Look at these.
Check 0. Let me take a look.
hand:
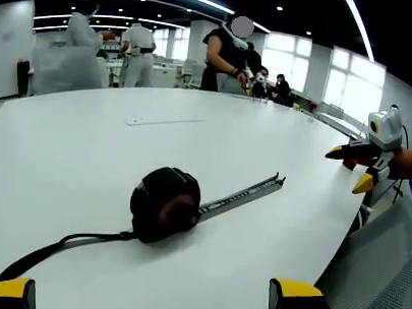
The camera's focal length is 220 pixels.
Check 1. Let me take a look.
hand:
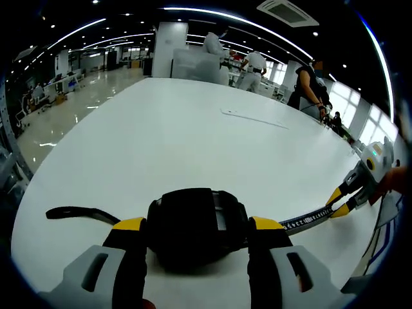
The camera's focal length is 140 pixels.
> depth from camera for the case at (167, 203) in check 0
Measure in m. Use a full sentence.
The camera is separated from the case at (167, 203) in check 0 by 0.223 metres.
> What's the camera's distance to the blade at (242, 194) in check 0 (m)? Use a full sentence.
The estimated depth of the blade at (242, 194) in check 0 from the camera is 0.381 metres.
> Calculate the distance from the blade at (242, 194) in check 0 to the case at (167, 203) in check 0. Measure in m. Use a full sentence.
The blade at (242, 194) in check 0 and the case at (167, 203) in check 0 are 0.193 metres apart.
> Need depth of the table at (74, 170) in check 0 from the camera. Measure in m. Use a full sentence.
In camera coordinates, the table at (74, 170) in check 0 has a depth of 0.340 metres.
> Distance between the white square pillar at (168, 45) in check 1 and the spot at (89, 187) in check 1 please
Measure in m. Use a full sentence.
The straight-line distance between the white square pillar at (168, 45) in check 1 and the spot at (89, 187) in check 1 is 4.703 metres.
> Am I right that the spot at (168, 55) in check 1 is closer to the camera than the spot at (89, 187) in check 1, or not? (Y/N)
N
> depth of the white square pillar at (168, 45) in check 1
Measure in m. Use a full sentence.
The distance from the camera to the white square pillar at (168, 45) in check 1 is 3.097 metres.
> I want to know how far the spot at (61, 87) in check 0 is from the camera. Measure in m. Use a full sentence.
The spot at (61, 87) in check 0 is at a depth of 0.977 metres.
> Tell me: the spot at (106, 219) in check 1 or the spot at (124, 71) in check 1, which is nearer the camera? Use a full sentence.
Looking at the spot at (106, 219) in check 1 and the spot at (124, 71) in check 1, what sits nearer the lens is the spot at (106, 219) in check 1.
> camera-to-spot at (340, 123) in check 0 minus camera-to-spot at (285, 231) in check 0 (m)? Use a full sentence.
Behind the spot at (285, 231) in check 0, at a greater camera distance, sits the spot at (340, 123) in check 0, by 2.541 metres.
